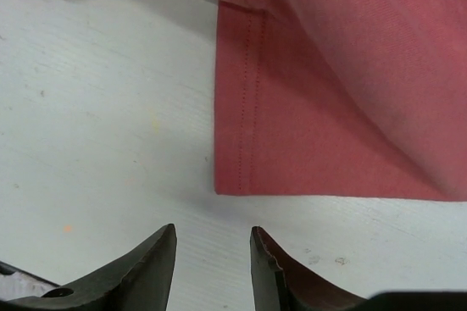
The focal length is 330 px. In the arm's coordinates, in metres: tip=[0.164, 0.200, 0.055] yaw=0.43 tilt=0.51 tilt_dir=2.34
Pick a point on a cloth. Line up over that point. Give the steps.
Cloth: pixel (358, 92)
Spot straight below the gripper: (229, 198)
Gap right in the picture ≈ 0.059 m
Gap up in the picture ≈ 0.060 m
Picture right, in the arm's axes = (cos(yaw), sin(yaw)) = (cos(0.43), sin(0.43)) = (0.909, 0.417)
Picture up, in the arm's axes = (-sin(yaw), cos(yaw)) = (-0.417, 0.909)
Move = gap right * picture right + gap up * picture up = 0.059 * (0.909, 0.417) + 0.060 * (-0.417, 0.909) = (0.029, 0.079) m
Target = tip + move = (0.164, 0.200) + (0.029, 0.079) = (0.193, 0.279) m
Distance to move = sqrt(0.029^2 + 0.079^2) = 0.084 m
Lined up to begin with (within 0.02 m)? 0.084 >= 0.02, so no
